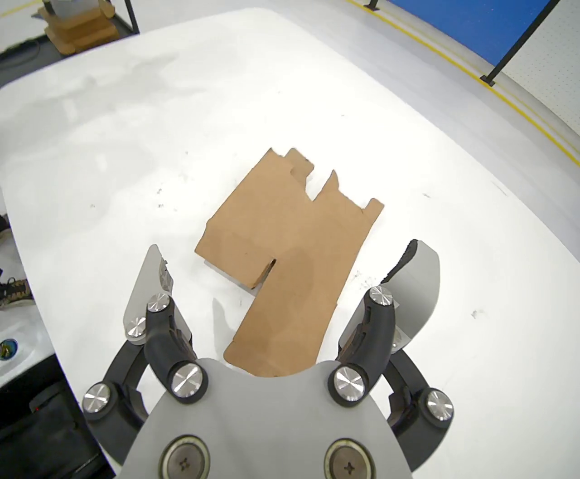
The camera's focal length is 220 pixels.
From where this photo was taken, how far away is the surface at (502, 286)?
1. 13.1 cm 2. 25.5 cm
2
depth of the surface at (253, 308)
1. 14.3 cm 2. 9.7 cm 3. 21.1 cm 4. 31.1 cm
3
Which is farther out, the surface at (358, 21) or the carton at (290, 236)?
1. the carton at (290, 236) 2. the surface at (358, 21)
2
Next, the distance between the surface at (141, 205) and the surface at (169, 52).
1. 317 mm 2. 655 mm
1
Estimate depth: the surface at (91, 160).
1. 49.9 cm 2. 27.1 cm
2
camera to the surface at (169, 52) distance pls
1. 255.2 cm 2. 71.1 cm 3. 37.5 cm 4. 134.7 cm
3
